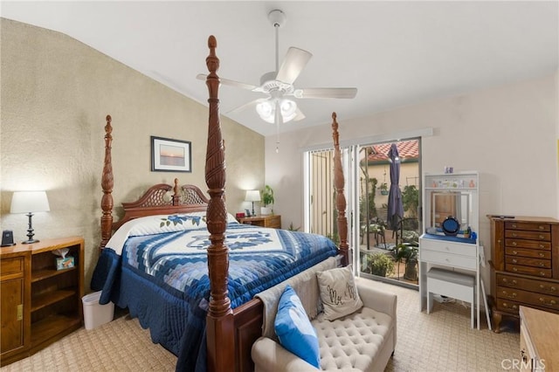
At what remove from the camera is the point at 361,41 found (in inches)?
90.0

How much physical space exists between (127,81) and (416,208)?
170 inches

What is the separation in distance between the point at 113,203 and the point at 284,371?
2968mm

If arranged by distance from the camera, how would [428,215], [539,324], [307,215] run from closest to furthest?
1. [539,324]
2. [428,215]
3. [307,215]

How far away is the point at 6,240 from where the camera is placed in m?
2.25

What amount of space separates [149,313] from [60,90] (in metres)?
2.64

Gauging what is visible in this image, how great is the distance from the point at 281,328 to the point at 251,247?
1018 mm

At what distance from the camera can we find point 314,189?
4.61 meters

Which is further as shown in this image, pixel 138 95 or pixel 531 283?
pixel 138 95

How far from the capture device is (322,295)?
2074mm

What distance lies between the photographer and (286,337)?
54.8 inches

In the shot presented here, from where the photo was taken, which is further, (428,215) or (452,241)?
(428,215)

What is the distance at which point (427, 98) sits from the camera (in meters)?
3.13

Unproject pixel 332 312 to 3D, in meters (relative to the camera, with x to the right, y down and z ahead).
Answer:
(0.43, 1.02, 2.00)

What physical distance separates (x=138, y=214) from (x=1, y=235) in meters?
1.21

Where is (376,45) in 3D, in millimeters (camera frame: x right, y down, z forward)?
(900, -1307, 2316)

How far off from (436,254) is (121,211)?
3899mm

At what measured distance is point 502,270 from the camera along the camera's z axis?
94.7 inches

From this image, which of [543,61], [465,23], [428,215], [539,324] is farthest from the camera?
[428,215]

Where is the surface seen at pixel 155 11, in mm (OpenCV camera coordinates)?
(-1134, -1598, 2279)

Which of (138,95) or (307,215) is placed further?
(307,215)

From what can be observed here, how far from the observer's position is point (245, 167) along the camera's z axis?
4840mm

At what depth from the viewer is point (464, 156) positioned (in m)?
2.95
